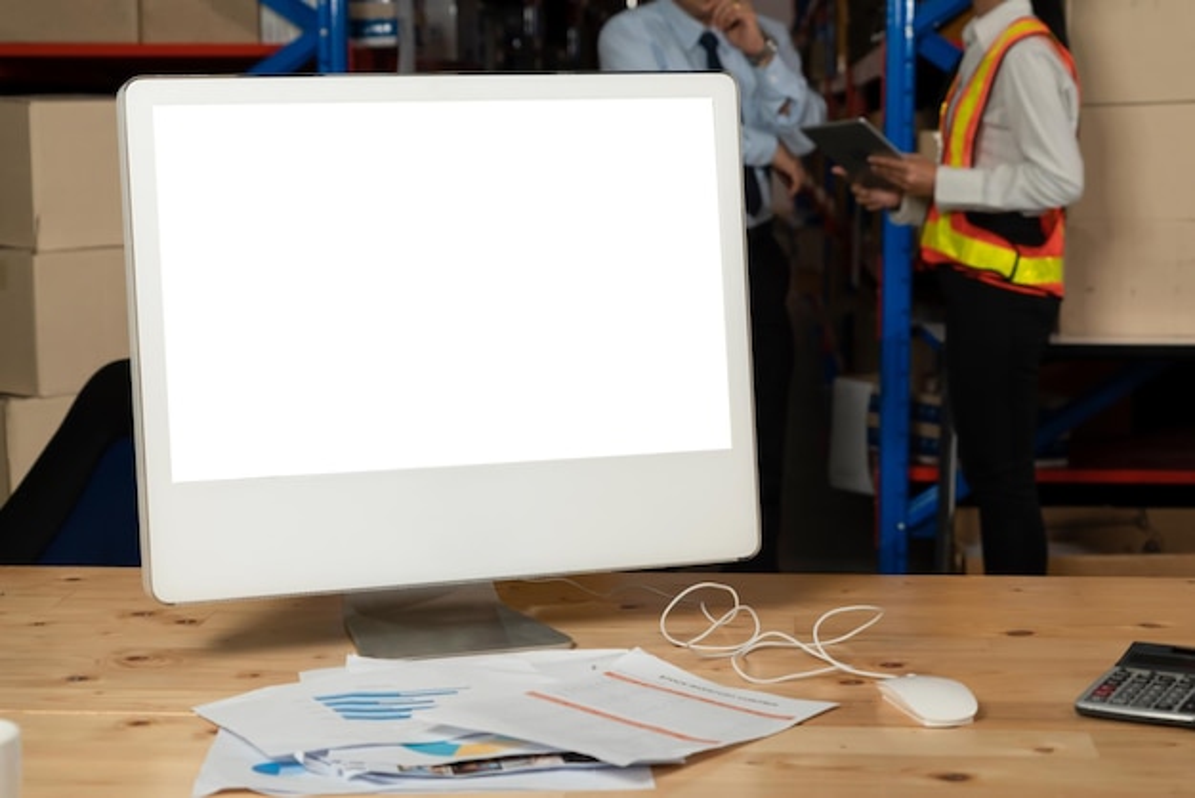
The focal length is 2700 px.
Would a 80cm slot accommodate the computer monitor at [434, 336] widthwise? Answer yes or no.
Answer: yes
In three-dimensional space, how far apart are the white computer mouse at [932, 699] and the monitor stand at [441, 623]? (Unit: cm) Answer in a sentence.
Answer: Between the white computer mouse at [932, 699] and the monitor stand at [441, 623], the distance is 47cm.
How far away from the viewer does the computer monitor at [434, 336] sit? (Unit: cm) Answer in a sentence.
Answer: Seen from the camera, the computer monitor at [434, 336] lies at a depth of 226cm.
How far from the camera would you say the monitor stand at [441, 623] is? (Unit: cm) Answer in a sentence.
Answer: From the look of it, the monitor stand at [441, 623] is 237cm from the camera.
